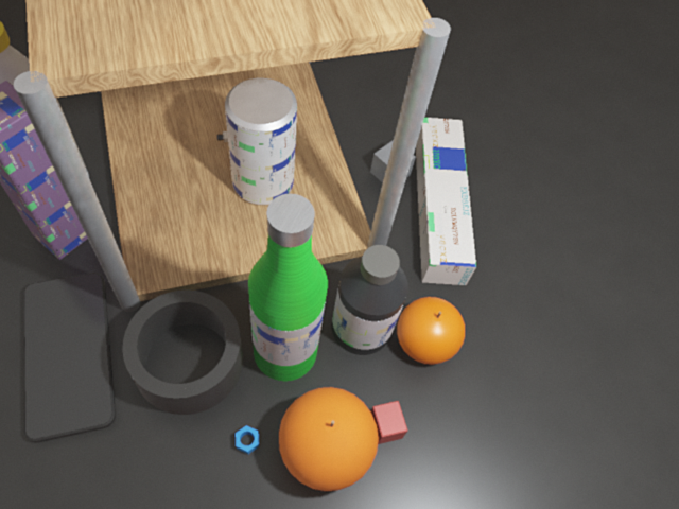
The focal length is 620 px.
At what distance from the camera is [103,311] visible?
581 millimetres

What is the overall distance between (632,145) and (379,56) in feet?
1.085

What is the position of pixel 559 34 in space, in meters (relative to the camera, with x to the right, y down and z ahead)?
(0.300, -0.301, 0.856)

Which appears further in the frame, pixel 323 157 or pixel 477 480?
pixel 323 157

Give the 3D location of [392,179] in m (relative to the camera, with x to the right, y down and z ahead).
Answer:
(0.045, -0.064, 0.529)

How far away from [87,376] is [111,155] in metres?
0.250

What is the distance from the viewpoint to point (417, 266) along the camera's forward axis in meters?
0.647

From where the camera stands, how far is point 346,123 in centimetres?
74.0

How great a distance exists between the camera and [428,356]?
0.558 m

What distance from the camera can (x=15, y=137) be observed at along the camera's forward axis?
1.564ft

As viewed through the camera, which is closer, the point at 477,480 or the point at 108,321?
the point at 477,480

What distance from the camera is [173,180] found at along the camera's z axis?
658 mm

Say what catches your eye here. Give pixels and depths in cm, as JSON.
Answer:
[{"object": "can", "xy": [261, 139], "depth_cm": 56.0}, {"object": "bottle", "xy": [369, 300], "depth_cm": 50.8}, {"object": "box", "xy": [444, 204], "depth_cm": 64.2}]

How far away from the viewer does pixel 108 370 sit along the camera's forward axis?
0.553m

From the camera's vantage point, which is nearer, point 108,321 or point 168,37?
point 168,37

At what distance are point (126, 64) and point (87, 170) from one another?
0.344 metres

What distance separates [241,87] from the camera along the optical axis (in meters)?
0.570

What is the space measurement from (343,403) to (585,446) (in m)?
0.237
